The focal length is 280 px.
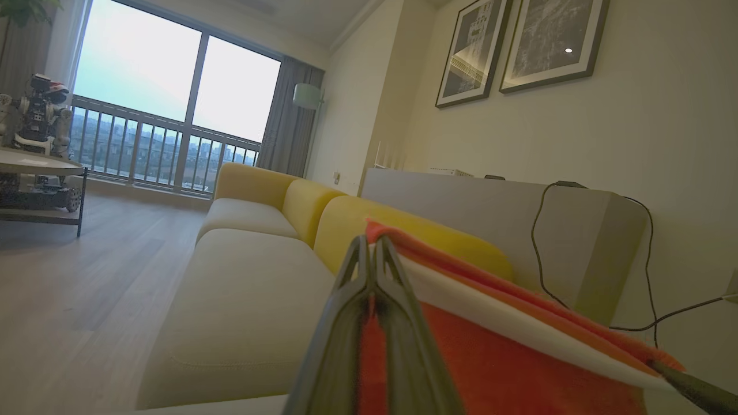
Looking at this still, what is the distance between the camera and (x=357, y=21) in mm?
2733

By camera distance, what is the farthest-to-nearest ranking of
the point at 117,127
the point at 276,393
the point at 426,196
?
the point at 117,127 → the point at 426,196 → the point at 276,393

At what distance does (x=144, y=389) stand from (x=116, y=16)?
13.387 feet

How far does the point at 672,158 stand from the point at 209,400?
1319mm

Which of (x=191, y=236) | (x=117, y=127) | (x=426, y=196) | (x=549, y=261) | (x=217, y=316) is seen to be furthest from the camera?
(x=117, y=127)

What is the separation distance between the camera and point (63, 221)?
5.552 ft

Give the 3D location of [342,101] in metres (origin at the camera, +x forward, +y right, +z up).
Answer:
(2.736, -0.257, 1.154)

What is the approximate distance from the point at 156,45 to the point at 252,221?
2843 millimetres

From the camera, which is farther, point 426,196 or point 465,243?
point 426,196

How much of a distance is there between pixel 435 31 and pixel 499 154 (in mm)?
1256

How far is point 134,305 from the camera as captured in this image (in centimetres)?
121.5

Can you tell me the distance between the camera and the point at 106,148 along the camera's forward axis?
3004 mm

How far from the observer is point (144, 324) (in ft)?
3.66

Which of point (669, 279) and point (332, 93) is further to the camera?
point (332, 93)

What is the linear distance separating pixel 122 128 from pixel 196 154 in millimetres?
778

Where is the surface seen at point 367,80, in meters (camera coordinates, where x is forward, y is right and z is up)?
(2.248, -0.013, 1.117)

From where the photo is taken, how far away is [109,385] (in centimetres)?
80.1

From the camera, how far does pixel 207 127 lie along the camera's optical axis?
3390mm

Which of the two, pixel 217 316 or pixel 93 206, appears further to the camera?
pixel 93 206

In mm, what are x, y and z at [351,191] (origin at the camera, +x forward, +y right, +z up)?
(2143, -130, 217)

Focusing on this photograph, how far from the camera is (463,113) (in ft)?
5.25

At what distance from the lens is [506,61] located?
135.6cm

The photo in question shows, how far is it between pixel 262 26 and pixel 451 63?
2612 millimetres
